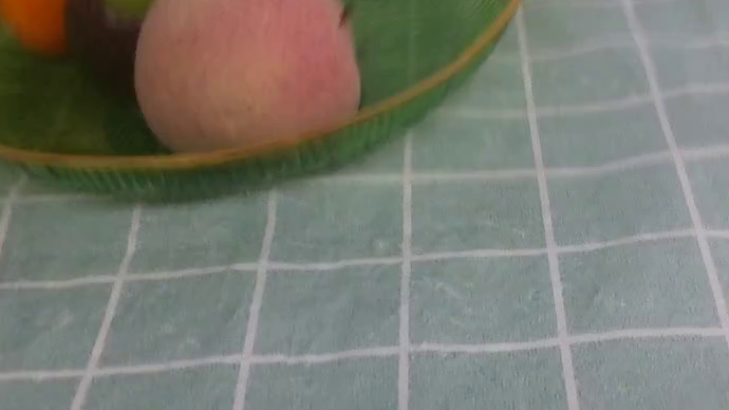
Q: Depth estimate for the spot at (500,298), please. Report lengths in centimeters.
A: Approx. 29.5 centimeters.
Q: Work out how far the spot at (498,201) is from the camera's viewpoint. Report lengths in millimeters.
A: Approx. 330 millimeters.
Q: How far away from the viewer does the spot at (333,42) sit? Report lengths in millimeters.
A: Approx. 324 millimeters.
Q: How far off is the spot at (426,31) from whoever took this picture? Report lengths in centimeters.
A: Approx. 41.7 centimeters.
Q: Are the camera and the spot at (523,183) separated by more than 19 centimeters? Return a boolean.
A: True
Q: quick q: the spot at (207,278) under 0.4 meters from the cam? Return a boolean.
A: True
